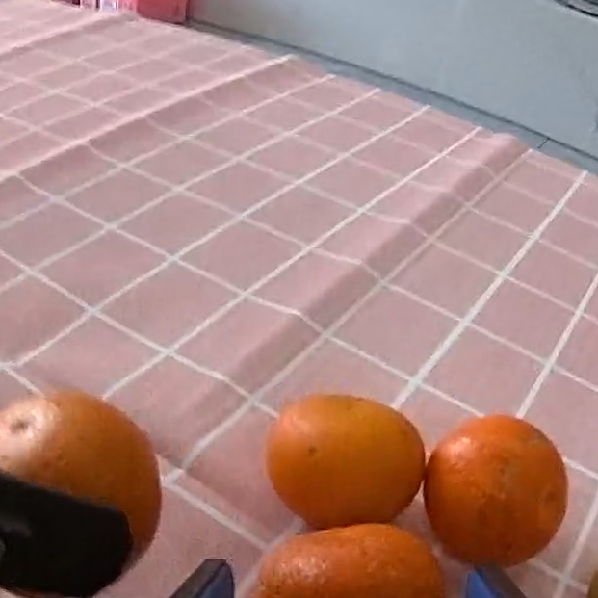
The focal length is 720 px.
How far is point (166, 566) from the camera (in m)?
0.188
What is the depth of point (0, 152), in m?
0.333
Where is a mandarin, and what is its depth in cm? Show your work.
Location: (496, 480)
Edge pixels: (424, 490), (567, 490)
Apparent span = 567 - 424 = 143 px
Physical span ~ 4.0 cm
Distance from the camera = focal length * physical span / apparent span = 720 * 4.0 / 143 = 20.1 cm
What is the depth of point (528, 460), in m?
0.188
